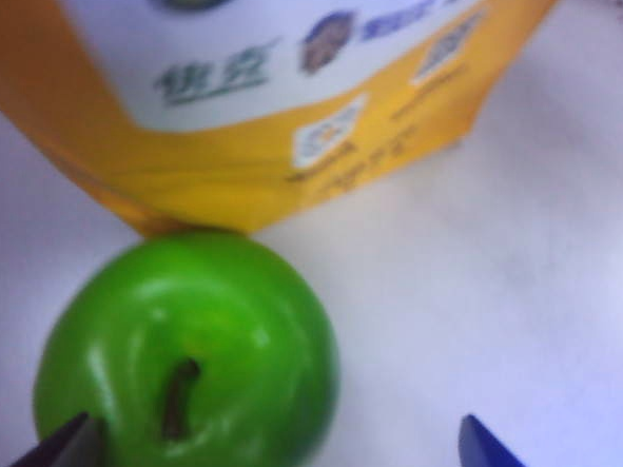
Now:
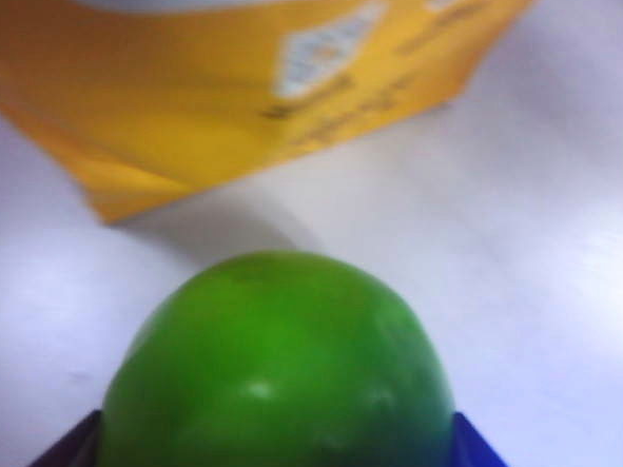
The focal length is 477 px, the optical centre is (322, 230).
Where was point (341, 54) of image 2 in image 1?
[340, 131]
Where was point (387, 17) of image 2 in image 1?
[375, 100]
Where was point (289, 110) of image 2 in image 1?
[305, 175]
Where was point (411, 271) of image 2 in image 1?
[432, 297]
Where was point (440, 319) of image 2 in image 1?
[462, 341]
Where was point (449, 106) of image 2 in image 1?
[459, 143]
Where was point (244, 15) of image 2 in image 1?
[260, 123]
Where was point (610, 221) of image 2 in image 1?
out of view
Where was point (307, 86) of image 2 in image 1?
[316, 157]
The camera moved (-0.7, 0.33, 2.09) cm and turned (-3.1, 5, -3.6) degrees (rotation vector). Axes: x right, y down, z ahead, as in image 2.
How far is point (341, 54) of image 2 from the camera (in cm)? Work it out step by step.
Match in image 1: (340, 131)
Lens distortion: small
Corrected for the turn = (340, 131) rotated by (3.1, -5, 3.6) degrees = (305, 104)
Parallax in y = 104 − 54 = 50 px
Pixels from centre = 104 − 230 = -126 px
Depth = (focal length × move down − pixels from centre × move ahead) / parallax = (477 × 0.33 − (-126) × 2.09) / 50 = (157.41 − (-263.34)) / 50 = 420.75 / 50 = 8.4 cm
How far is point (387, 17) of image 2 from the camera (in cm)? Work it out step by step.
Match in image 1: (375, 100)
Lens distortion: small
Corrected for the turn = (375, 100) rotated by (3.1, -5, 3.6) degrees = (343, 75)
Parallax in y = 75 − 17 = 58 px
Pixels from centre = 75 − 230 = -155 px
Depth = (focal length × move down − pixels from centre × move ahead) / parallax = (477 × 0.33 − (-155) × 2.09) / 58 = (157.41 − (-323.95)) / 58 = 481.36 / 58 = 8.3 cm
